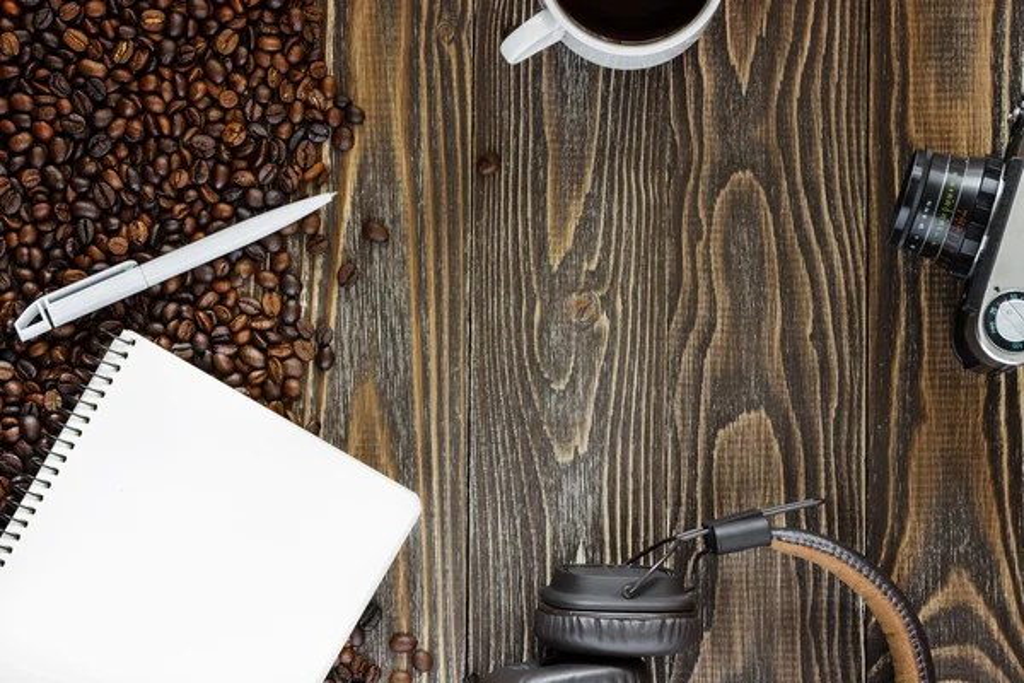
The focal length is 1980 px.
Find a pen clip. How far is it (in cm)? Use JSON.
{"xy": [41, 304], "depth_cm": 83.5}
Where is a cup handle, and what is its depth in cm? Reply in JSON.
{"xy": [533, 38], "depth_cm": 80.7}
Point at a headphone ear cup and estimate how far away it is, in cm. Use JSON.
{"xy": [615, 632], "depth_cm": 79.4}
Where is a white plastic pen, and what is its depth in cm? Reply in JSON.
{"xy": [154, 268], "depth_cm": 83.8}
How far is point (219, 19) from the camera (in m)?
0.855
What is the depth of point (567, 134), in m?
0.869
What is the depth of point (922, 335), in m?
0.866
